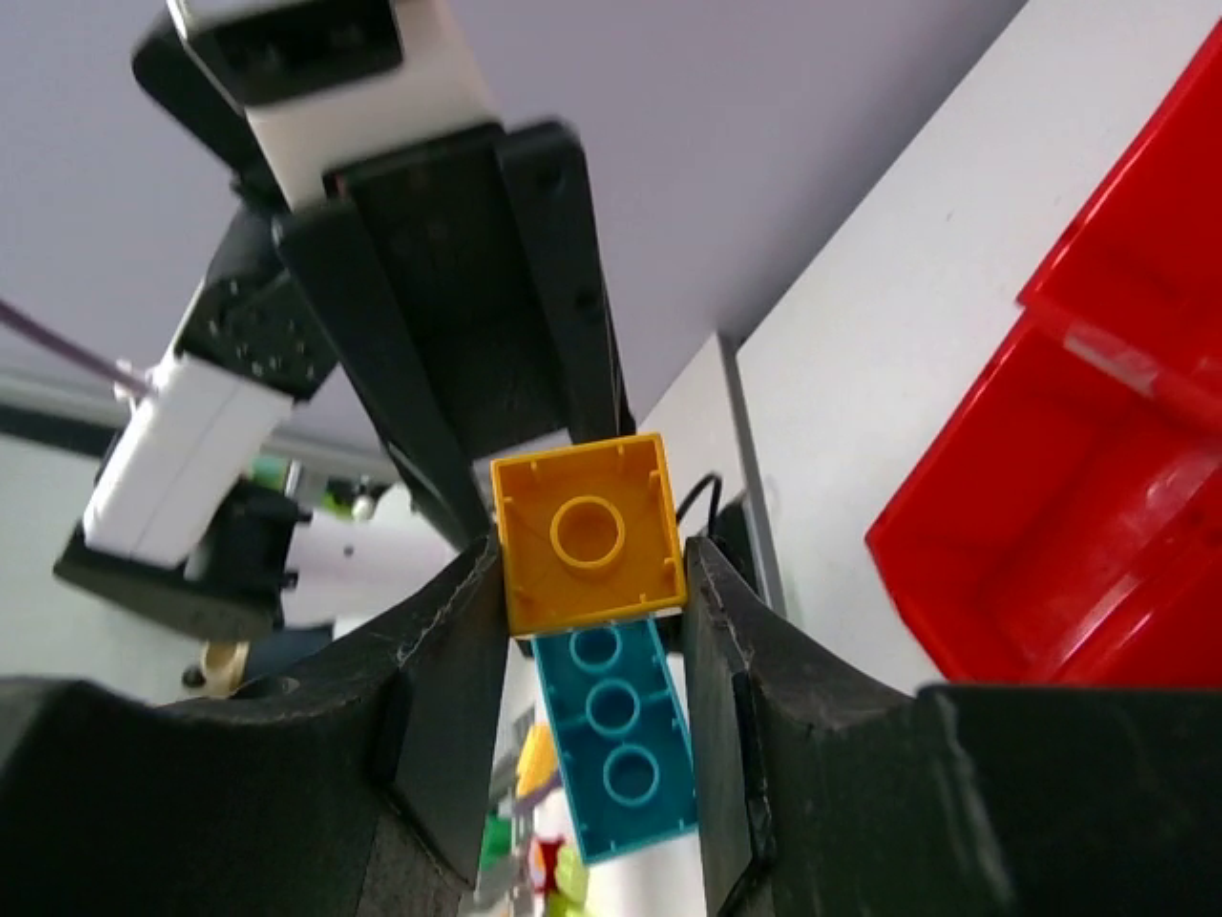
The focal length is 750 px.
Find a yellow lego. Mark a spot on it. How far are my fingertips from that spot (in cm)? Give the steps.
Where the fingertips would meet: at (599, 548), depth ≈ 14.9 cm
Yellow lego: at (592, 545), depth ≈ 13.8 cm
Ahead = object depth - fingertip depth = 13.8 - 14.9 = -1.1 cm
Right of the fingertips ≈ -0.1 cm
Down from the fingertips ≈ -0.2 cm
Total distance = √(ahead² + right² + down²) = √((-1.1)² + (-0.1)² + (-0.2)²) = 1.1 cm
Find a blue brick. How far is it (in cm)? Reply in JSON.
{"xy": [608, 692], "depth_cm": 17.6}
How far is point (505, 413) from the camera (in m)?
0.24
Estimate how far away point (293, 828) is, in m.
0.06
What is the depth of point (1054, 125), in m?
0.43
